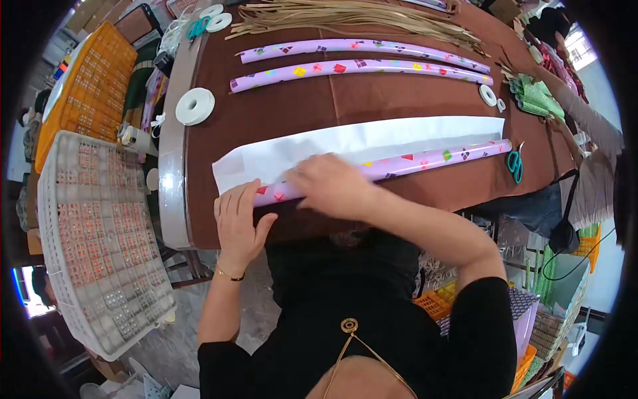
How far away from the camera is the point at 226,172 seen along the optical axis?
0.33m

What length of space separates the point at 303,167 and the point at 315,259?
0.23 metres

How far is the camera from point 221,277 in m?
0.30

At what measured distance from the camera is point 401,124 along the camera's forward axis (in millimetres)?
348

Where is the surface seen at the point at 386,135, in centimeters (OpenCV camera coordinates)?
(12.4, -11.6, 34.8)

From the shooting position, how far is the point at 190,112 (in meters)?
0.32

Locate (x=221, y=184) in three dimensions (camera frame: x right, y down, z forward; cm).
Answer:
(-17.2, -2.5, 33.3)

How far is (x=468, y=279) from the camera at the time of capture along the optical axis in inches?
8.76

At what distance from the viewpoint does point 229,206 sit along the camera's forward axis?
287 mm

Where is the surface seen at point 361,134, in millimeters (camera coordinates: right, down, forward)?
(77, -116, 348)

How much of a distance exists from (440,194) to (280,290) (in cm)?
43.2

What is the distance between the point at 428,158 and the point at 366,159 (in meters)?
0.12

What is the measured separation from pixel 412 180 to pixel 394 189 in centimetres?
3.9

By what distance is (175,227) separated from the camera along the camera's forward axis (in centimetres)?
33.3

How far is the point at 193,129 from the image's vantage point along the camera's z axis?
0.34 meters

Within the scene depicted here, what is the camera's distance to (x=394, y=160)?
32.7 cm

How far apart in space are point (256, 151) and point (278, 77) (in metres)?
0.15
